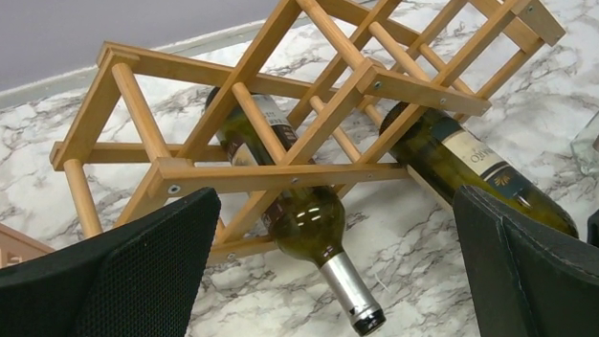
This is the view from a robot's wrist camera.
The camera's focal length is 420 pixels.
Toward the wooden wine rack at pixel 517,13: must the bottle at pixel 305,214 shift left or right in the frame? Right.
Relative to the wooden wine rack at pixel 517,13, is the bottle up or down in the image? Down.
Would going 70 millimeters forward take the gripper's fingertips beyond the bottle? Nope.
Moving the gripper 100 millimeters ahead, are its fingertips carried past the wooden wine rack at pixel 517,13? Nope.
